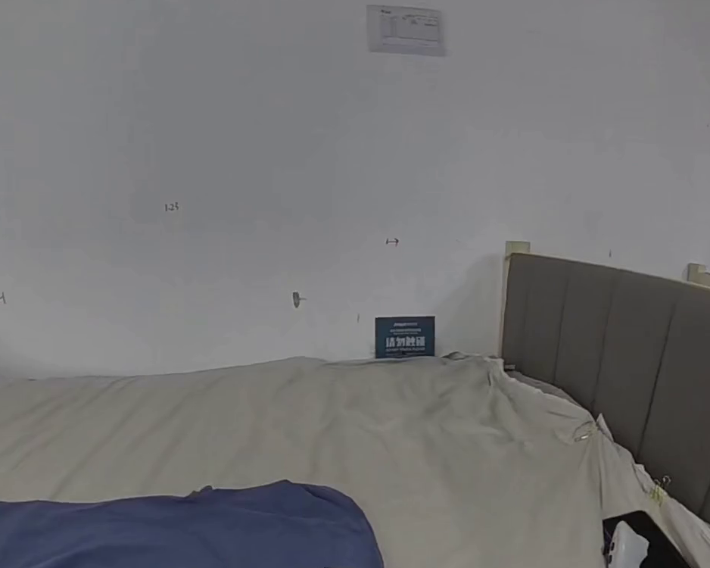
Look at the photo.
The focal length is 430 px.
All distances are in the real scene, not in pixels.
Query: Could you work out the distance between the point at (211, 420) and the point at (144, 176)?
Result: 741 mm
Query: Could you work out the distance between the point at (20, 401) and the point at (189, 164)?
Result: 783 mm
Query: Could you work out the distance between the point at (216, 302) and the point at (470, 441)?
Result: 801 mm
